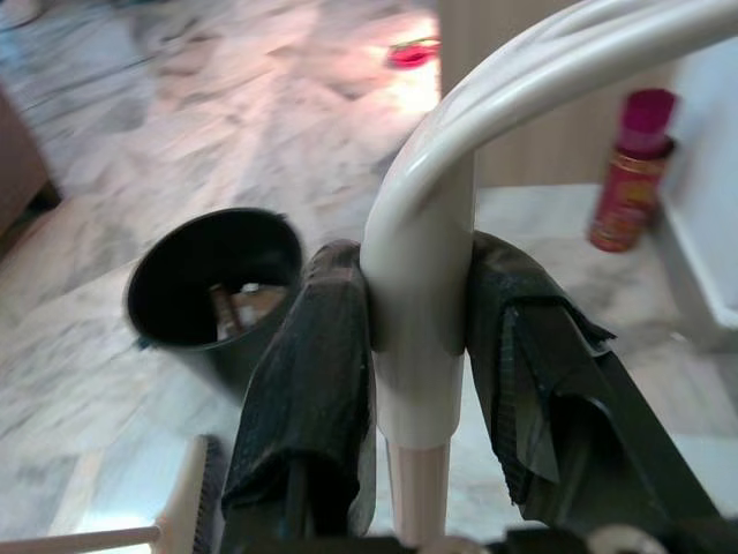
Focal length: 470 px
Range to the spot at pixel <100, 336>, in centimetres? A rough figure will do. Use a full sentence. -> The spot at pixel <100, 336> has a depth from the camera of 101 centimetres.
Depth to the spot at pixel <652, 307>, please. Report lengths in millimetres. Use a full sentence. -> The estimated depth of the spot at pixel <652, 307> from the camera is 840 millimetres.
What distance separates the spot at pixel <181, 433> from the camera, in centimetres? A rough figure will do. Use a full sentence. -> Relative to the camera, the spot at pixel <181, 433> sits at a depth of 83 centimetres.
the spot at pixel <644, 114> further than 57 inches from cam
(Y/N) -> N
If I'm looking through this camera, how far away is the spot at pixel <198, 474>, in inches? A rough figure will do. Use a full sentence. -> Measured from the camera, the spot at pixel <198, 474> is 30 inches away.
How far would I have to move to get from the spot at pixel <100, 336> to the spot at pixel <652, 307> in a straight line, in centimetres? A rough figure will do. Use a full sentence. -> Measured in 3D, the distance from the spot at pixel <100, 336> to the spot at pixel <652, 307> is 110 centimetres.
